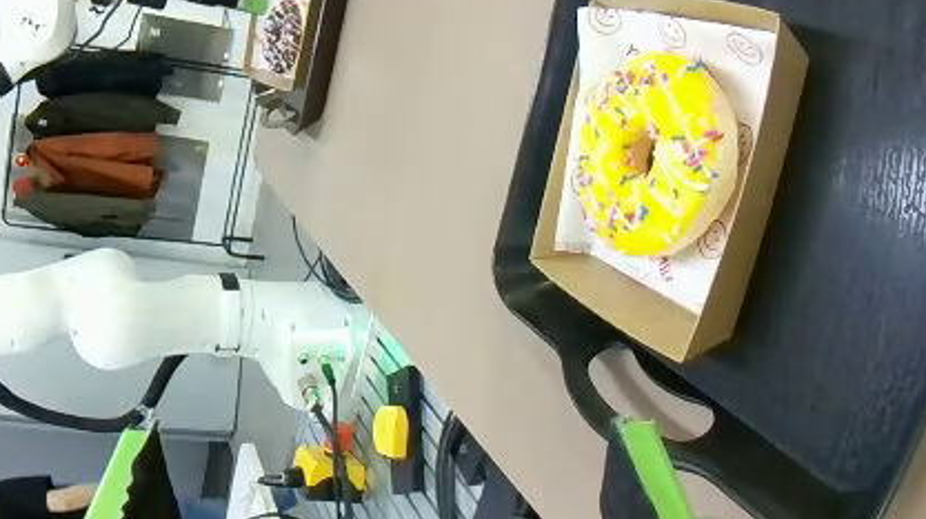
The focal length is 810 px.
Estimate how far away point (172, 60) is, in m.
4.184
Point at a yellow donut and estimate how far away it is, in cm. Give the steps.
Location: (656, 174)
Edges: (649, 256), (663, 55)
Apparent span = √((663 − 649)² + (256 − 55)²) = 201 px
Physical span ≈ 8.9 cm
Distance from the camera = focal length × physical span ÷ apparent span = 810 × 8.9 ÷ 201 = 35.9 cm
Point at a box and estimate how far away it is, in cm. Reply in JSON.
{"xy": [669, 329], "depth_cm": 32.6}
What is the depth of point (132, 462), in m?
0.126
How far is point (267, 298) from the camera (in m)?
1.105
